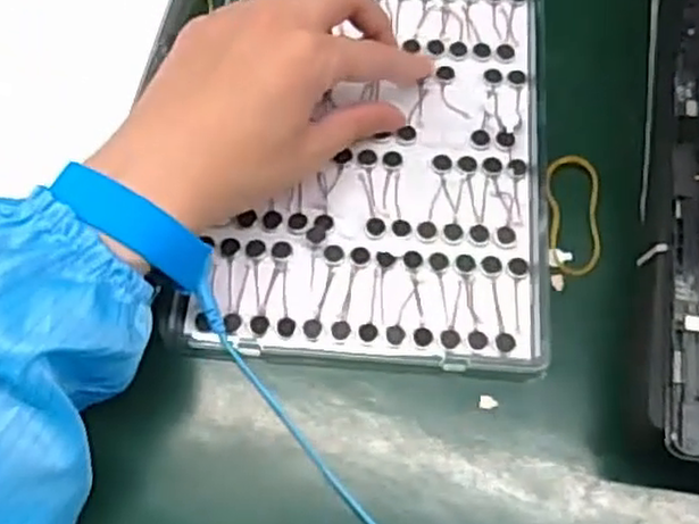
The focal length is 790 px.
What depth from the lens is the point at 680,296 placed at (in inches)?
11.85

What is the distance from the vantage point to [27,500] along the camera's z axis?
11.05 inches

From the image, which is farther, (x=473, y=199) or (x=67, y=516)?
(x=473, y=199)

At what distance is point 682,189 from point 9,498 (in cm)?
27.7

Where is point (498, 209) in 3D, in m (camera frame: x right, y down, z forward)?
(0.069, -0.025, 0.365)

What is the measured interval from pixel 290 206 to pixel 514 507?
0.533 feet

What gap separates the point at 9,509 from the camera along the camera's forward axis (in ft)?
0.911

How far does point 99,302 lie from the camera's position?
0.277 meters

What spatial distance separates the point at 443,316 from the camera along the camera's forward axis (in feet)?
1.141

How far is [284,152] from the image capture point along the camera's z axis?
32.8cm

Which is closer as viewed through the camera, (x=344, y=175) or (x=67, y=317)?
(x=67, y=317)

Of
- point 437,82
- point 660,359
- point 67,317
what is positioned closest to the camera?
point 67,317

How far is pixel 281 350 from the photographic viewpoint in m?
0.340

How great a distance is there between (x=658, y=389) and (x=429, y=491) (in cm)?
10.1

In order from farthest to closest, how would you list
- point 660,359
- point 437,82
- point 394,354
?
point 437,82, point 394,354, point 660,359

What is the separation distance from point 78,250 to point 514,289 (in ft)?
0.608

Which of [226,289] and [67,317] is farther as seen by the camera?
[226,289]

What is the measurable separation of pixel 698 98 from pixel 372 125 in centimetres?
14.0

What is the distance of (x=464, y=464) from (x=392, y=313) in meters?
0.070

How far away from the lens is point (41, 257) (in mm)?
275

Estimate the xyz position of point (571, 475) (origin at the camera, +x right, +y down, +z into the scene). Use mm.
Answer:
(91, 87, 327)

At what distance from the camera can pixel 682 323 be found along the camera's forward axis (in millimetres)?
298

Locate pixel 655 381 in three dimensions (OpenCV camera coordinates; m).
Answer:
(0.114, 0.044, 0.295)
